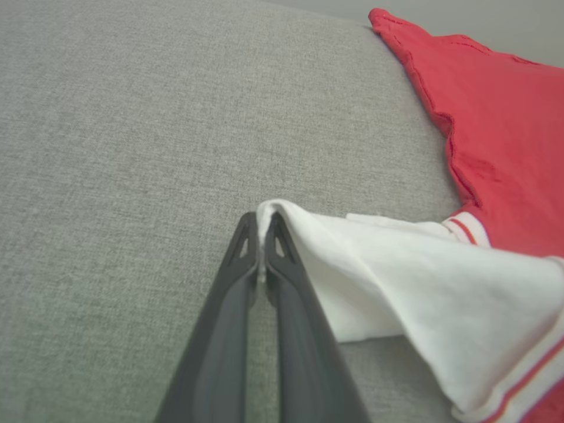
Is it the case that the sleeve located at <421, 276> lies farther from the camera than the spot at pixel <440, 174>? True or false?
false
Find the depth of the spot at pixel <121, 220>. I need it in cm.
approx. 11.9 centimeters
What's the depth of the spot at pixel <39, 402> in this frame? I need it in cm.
approx. 8.4 centimeters
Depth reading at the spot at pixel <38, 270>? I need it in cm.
approx. 10.1 centimeters
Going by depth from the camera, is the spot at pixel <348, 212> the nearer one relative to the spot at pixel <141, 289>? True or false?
false
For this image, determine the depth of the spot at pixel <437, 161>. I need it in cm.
approx. 18.0 centimeters
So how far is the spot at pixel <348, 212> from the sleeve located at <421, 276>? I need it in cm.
approx. 5.1 centimeters
